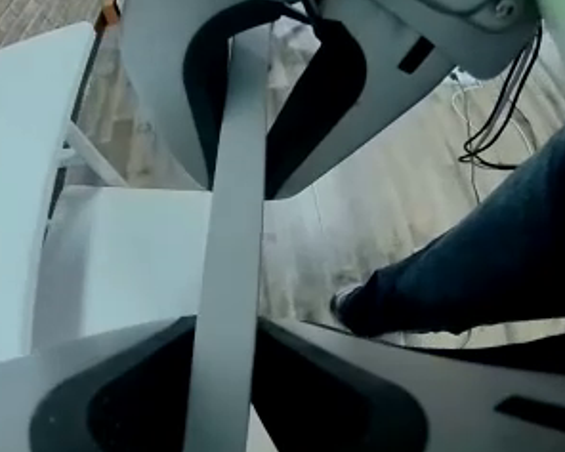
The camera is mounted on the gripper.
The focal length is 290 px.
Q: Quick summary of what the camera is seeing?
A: Light grey gripper parts with black inserts hold a long grey bar above a wood-look floor, with white furniture on the left and a person's leg in dark jeans on the right.
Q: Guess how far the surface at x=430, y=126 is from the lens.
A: roughly 1.15 m
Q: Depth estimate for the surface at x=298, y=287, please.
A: roughly 0.92 m
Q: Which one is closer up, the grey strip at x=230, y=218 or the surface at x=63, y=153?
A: the grey strip at x=230, y=218
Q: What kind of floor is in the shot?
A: Wood-look plank floor
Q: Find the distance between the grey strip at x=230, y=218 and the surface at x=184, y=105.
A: roughly 0.04 m
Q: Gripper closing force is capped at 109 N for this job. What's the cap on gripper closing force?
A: The closing force is capped at 109 N.
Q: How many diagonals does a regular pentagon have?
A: A regular pentagon has five diagonals.
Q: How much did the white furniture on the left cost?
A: Can't tell from a photo
